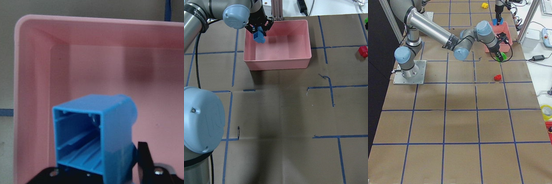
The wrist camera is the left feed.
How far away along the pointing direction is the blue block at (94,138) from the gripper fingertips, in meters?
Around 0.017m to go.

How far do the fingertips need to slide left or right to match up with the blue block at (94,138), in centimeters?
I'd say 3.1cm to the left.

